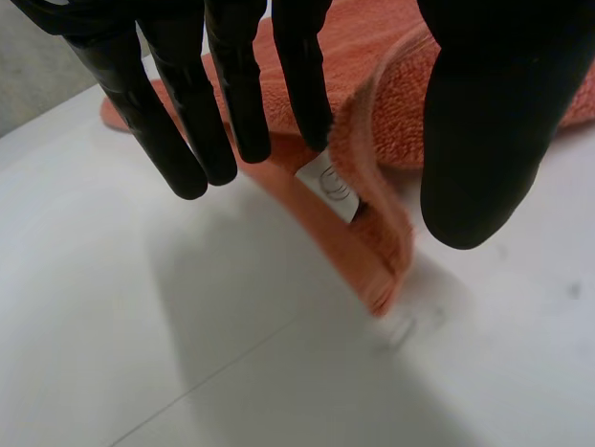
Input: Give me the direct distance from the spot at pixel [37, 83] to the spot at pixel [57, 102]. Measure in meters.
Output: 0.032 meters.
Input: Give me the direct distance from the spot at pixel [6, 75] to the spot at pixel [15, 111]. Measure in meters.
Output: 0.048 meters.
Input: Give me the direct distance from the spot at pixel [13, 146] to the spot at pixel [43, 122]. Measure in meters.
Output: 0.052 meters.
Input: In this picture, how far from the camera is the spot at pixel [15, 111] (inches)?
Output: 20.4 inches.
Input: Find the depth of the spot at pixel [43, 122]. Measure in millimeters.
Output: 488 millimeters.
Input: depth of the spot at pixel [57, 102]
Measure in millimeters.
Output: 531 millimeters.
